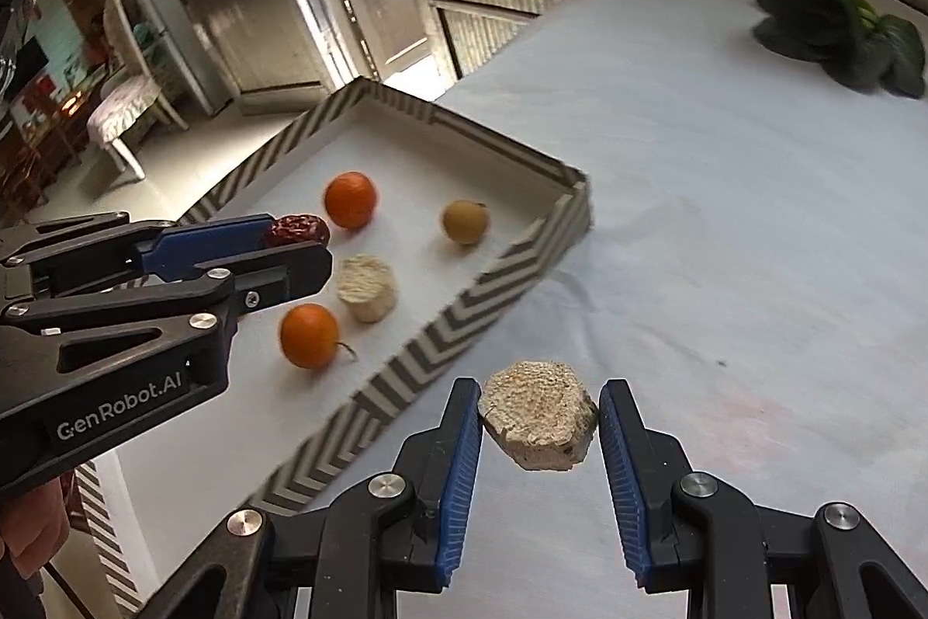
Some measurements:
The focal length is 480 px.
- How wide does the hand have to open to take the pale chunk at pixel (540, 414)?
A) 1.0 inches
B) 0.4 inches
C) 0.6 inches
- A
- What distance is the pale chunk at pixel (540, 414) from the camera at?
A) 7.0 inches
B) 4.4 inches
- B
